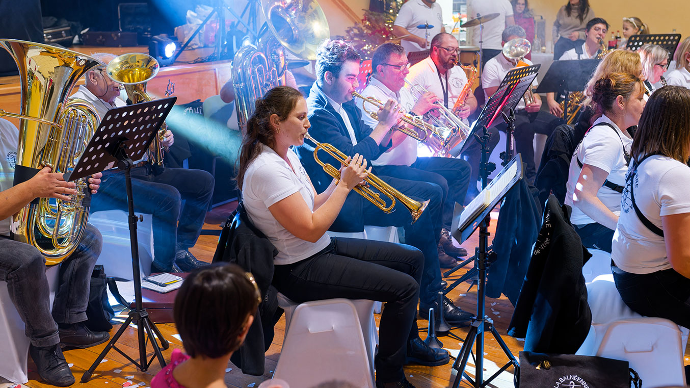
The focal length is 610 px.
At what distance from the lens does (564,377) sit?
7.12ft

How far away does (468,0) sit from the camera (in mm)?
10411

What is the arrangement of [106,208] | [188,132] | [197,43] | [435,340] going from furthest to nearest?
[197,43]
[188,132]
[106,208]
[435,340]

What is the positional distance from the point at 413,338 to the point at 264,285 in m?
0.91

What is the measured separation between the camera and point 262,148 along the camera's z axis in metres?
2.44

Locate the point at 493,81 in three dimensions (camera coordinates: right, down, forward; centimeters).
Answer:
(142, -107, 581)

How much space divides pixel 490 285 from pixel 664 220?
122cm

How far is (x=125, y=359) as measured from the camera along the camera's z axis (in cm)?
294

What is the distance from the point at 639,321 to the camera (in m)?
2.22

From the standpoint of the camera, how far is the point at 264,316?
7.69ft

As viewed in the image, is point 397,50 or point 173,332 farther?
point 397,50

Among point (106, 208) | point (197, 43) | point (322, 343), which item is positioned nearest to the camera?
point (322, 343)

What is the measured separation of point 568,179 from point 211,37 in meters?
5.39

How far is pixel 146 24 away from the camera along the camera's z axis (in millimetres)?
6997

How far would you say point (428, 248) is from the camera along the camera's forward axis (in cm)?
331

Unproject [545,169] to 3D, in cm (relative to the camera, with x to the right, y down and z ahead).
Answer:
(106, -13, 321)

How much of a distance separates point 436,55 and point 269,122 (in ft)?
9.20

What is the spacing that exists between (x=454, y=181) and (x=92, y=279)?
243 centimetres

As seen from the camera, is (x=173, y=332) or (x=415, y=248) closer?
(x=415, y=248)

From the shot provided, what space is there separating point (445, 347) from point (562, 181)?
1.05 m

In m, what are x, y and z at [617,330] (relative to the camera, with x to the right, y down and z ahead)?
(1.00, 0.50, 2.23)

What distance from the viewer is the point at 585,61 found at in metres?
5.42

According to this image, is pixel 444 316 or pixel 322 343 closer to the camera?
pixel 322 343
